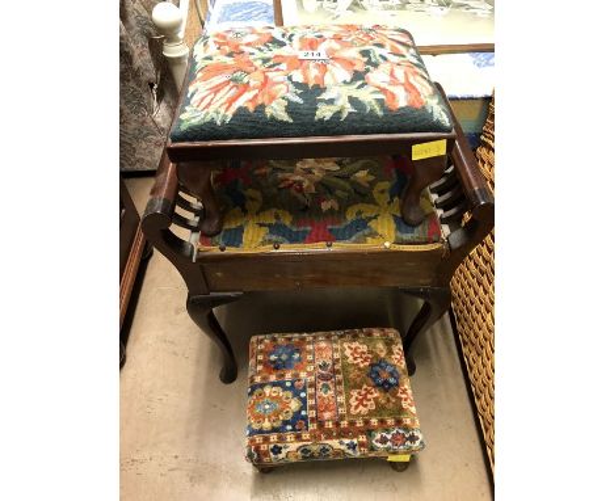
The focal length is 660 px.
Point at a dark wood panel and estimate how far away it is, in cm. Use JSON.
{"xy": [303, 146], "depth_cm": 99.0}
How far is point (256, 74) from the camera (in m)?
1.03
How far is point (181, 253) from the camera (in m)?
1.12
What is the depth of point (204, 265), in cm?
115.6
